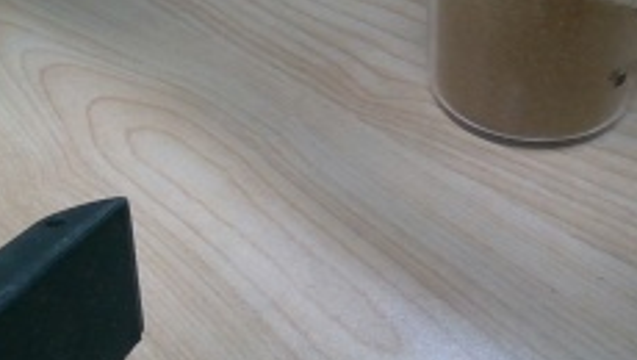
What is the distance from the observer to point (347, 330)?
10.7 centimetres

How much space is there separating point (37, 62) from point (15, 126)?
26 mm

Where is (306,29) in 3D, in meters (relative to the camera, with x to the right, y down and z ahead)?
(-0.003, -0.042, 0.169)

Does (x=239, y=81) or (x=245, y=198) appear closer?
(x=245, y=198)

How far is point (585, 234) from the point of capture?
0.11 meters

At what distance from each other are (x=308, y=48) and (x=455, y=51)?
49 millimetres

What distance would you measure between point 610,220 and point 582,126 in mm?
23

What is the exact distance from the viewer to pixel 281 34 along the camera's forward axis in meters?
0.17

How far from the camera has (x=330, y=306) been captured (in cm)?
11.1

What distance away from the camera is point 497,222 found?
0.386 feet

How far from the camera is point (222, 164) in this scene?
138 mm

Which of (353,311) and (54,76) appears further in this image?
(54,76)

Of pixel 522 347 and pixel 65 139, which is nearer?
pixel 522 347

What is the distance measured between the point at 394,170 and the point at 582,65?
4.4 cm

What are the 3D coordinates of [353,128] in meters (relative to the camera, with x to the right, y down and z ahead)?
(0.008, -0.012, 0.140)

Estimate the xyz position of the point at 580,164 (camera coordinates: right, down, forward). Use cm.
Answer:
(5.6, -0.3, 12.5)

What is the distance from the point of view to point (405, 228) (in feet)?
0.39

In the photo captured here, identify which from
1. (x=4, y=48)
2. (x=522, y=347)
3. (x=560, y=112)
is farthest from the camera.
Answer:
(x=4, y=48)

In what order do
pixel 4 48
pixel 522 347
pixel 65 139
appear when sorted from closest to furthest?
pixel 522 347
pixel 65 139
pixel 4 48

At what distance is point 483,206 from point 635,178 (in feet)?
0.11

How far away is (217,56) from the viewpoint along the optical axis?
16.5 cm

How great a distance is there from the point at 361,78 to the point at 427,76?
0.02 metres

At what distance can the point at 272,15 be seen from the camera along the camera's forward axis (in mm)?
176
